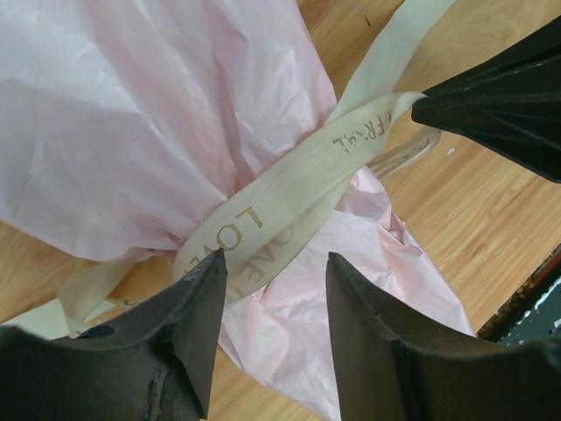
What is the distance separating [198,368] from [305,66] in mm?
123

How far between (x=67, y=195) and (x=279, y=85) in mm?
93

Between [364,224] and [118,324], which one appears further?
[364,224]

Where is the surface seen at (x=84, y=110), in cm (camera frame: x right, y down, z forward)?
(-6.7, -3.4, 12.8)

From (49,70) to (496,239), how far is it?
29.9 centimetres

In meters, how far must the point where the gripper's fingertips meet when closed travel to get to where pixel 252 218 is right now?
0.019

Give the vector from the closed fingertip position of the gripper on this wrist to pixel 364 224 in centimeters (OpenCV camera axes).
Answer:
(4.0, -1.2, 2.5)

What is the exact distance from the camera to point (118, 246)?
162 millimetres

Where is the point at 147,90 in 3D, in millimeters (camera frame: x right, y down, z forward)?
(-48, -44, 138)

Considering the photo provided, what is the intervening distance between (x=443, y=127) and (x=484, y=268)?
0.150m

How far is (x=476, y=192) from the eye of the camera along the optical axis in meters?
0.273

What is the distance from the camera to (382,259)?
0.630 ft

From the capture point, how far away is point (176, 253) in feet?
0.559

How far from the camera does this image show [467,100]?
167 millimetres

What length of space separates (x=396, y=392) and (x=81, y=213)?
135mm

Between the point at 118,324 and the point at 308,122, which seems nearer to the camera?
the point at 118,324

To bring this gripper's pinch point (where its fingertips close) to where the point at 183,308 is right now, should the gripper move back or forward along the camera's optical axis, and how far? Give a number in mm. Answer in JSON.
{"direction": "back", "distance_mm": 62}

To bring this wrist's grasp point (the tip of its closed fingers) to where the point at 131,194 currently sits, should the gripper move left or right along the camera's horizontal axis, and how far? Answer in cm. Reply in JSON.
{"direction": "left", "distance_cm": 5.7}

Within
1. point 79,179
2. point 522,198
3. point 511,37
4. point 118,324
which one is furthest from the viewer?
point 522,198

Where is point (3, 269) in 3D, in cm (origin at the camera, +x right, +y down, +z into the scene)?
(-14.3, 3.1, 19.3)

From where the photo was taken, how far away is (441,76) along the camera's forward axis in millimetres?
245

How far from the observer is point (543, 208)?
0.970 feet

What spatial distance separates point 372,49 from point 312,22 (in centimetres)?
3.8

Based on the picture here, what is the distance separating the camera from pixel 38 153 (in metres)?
0.133

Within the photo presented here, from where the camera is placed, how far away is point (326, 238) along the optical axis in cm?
17.5

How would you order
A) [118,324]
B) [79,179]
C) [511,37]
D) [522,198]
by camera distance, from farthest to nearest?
[522,198]
[511,37]
[79,179]
[118,324]

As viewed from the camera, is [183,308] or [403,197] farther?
[403,197]
